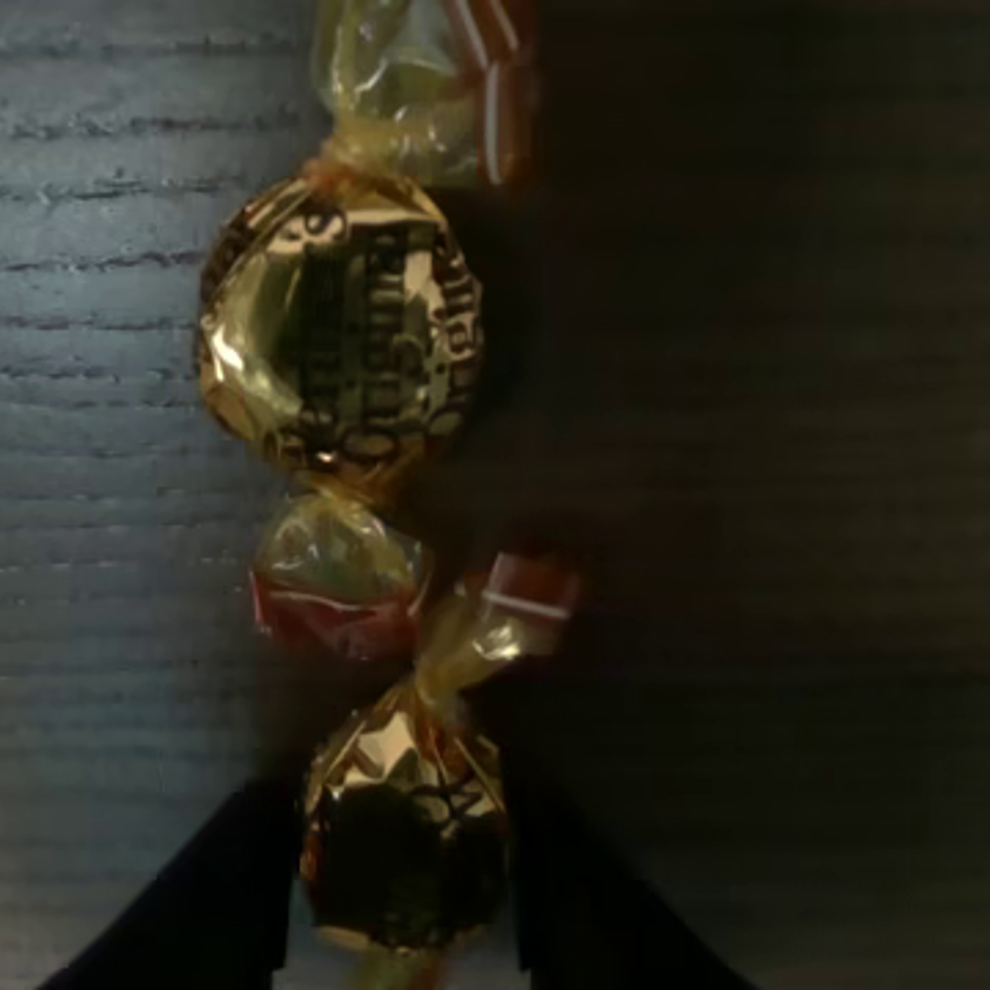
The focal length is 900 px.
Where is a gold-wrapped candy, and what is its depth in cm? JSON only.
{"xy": [405, 796], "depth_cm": 7.8}
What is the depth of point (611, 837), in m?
0.096
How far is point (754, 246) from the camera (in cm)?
7.8
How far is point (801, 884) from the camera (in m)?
0.098
